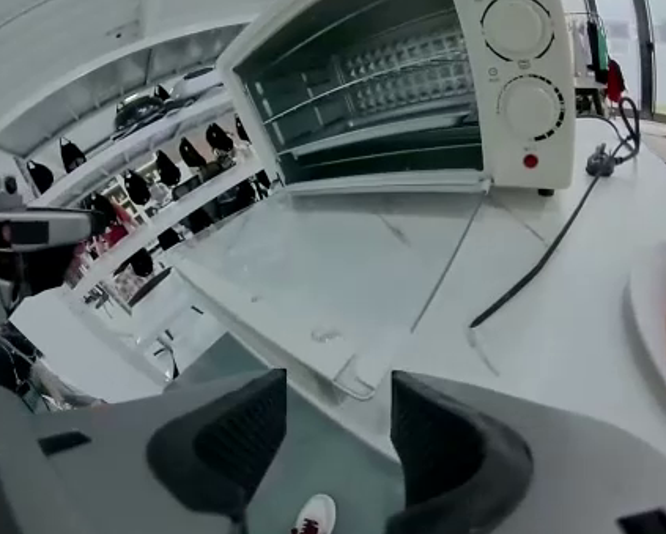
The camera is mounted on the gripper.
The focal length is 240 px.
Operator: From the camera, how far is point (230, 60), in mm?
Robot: Maybe 262 millimetres.
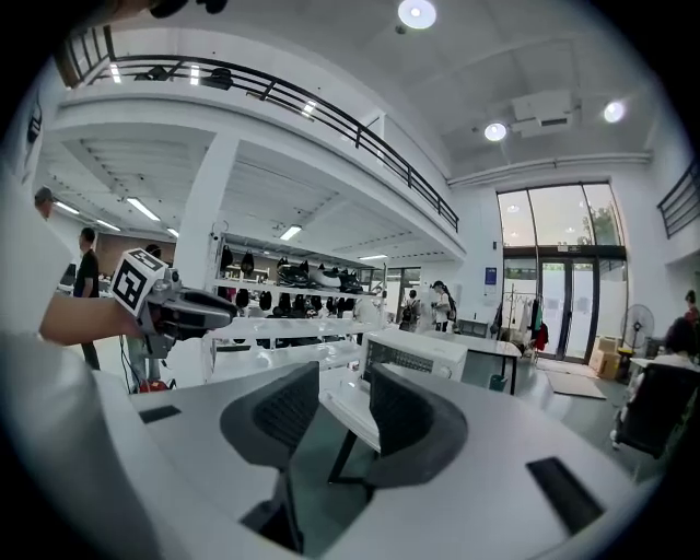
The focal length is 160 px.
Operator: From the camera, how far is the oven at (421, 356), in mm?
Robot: Maybe 537 millimetres.
